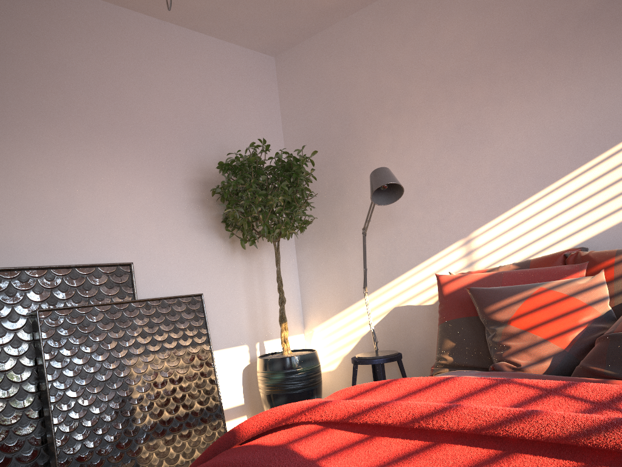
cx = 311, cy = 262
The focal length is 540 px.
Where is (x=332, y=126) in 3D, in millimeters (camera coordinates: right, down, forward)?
(163, -1036, 4074)

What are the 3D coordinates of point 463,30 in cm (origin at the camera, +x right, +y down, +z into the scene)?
(94, -144, 333)

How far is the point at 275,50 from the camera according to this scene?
4.35 metres

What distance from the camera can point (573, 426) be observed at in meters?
1.08

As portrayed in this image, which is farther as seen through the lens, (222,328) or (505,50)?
(222,328)

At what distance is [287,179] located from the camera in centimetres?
354

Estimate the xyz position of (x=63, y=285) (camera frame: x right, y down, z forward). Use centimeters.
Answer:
(-135, 12, 293)

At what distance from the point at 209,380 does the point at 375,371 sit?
1.13 meters

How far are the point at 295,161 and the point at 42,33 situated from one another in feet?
5.43

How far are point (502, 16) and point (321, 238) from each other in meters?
1.93

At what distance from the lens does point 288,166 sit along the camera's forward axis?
11.9 ft

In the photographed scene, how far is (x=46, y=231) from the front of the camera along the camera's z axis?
2.98 meters

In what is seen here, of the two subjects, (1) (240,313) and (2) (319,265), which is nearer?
(1) (240,313)

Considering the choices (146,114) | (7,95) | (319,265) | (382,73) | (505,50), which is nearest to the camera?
(7,95)

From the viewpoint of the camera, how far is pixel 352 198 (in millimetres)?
3972

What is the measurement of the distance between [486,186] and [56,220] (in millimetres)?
2520

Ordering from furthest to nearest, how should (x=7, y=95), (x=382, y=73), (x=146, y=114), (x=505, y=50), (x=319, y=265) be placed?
(x=319, y=265), (x=382, y=73), (x=146, y=114), (x=505, y=50), (x=7, y=95)

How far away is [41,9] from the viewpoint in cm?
310

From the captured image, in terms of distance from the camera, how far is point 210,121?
3905 millimetres

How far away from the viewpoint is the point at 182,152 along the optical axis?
370cm

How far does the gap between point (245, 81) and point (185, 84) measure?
1.91ft

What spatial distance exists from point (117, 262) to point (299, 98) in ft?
6.66

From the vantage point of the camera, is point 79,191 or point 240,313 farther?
point 240,313
